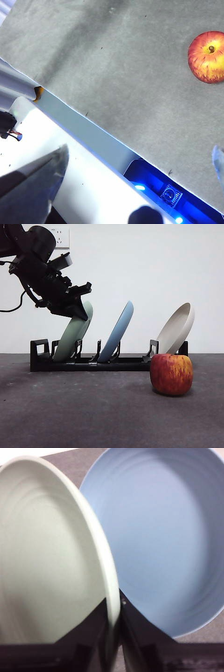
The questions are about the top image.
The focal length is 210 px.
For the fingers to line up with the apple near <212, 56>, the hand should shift 3.9 inches to the right.
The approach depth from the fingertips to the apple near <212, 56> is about 7.4 inches.
